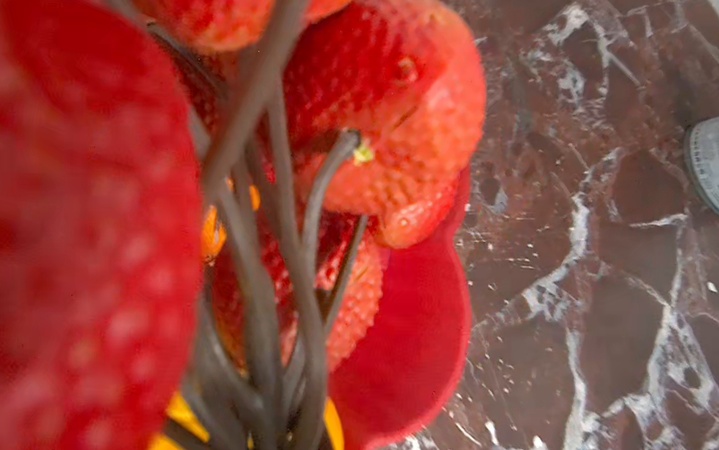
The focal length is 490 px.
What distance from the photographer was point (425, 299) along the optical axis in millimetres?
237

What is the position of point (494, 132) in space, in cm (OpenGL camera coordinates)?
(8.4, 5.7, -33.3)

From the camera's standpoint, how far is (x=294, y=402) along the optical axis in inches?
3.40

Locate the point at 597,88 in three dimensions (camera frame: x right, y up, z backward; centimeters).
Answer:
(17.0, 9.6, -38.8)

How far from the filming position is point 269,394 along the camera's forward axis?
0.271 ft

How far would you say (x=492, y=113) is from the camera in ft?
1.098

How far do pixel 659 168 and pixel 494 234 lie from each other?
16.5 cm

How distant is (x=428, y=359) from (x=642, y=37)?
0.341m

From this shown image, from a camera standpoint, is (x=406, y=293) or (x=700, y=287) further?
(x=700, y=287)

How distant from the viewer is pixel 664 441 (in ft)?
1.139

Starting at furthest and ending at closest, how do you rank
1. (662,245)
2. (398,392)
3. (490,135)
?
(662,245)
(490,135)
(398,392)

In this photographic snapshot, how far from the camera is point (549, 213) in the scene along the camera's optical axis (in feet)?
1.119

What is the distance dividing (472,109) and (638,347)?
0.313m

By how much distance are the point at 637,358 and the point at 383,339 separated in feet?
0.642

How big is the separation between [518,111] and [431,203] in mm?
272

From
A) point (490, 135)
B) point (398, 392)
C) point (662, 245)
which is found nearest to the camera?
point (398, 392)

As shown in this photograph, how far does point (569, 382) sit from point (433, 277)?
0.433 feet

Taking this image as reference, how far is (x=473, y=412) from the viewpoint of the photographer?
28.8 centimetres

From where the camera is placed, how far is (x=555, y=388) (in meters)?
0.316

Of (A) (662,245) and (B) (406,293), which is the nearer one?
(B) (406,293)

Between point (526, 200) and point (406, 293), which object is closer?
point (406, 293)

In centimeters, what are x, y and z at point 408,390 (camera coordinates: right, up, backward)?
(1.7, -6.1, -22.1)

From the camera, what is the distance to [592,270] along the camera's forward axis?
0.349 metres
